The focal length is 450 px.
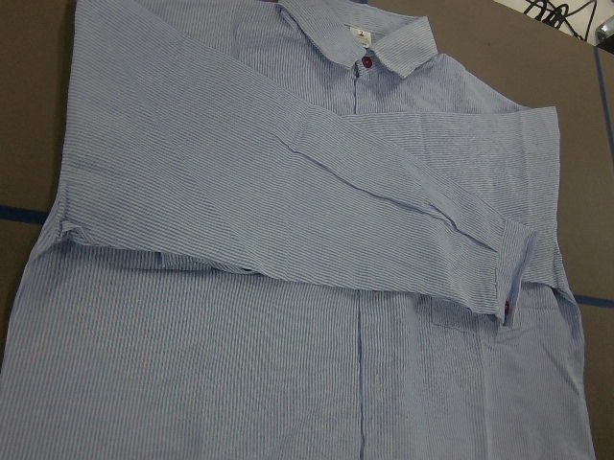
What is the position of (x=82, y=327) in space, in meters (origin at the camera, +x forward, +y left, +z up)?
(0.310, 0.156, -0.066)

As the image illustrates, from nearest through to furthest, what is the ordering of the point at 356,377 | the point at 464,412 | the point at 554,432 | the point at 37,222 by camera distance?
the point at 37,222, the point at 356,377, the point at 464,412, the point at 554,432

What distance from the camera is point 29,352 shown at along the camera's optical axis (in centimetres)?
29.3

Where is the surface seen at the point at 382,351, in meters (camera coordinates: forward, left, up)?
(0.388, -0.065, -0.103)

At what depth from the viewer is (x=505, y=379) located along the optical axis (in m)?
0.435

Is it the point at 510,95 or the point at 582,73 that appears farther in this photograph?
the point at 582,73

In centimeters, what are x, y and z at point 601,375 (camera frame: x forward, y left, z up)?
(49.2, -32.5, -15.8)

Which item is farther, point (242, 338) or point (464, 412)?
point (464, 412)

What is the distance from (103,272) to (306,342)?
0.543 feet

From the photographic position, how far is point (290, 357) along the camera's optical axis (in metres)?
0.358

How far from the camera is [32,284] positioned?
0.304 metres

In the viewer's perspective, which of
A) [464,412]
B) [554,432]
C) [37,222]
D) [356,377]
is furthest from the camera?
[554,432]

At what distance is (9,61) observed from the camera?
34.0 centimetres

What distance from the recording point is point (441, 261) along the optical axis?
1.391 ft

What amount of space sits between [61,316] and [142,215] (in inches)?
3.58

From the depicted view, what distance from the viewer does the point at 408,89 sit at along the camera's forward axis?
0.492 meters

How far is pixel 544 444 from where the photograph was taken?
0.432m

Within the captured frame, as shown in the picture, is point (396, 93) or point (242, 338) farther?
point (396, 93)

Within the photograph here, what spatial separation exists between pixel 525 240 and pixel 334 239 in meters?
0.226

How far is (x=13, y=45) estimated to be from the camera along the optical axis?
1.129 ft

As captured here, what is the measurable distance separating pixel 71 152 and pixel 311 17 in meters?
0.267

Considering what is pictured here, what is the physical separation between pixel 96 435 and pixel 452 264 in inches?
12.92

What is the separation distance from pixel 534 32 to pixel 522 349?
17.65 inches
